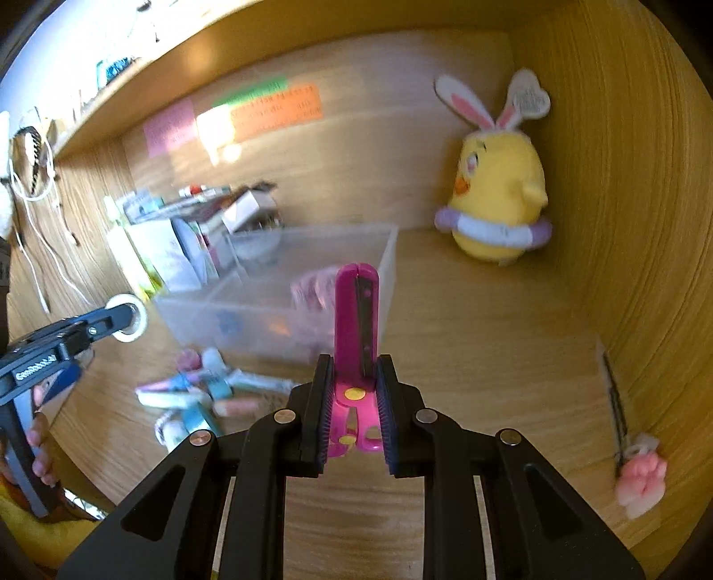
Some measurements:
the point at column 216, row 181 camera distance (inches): 18
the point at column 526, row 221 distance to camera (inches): 10
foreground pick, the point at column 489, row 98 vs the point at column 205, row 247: point at column 489, row 98
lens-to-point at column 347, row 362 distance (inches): 5
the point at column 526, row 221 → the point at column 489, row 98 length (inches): 9
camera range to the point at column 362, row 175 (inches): 16
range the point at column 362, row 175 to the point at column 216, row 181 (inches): 11
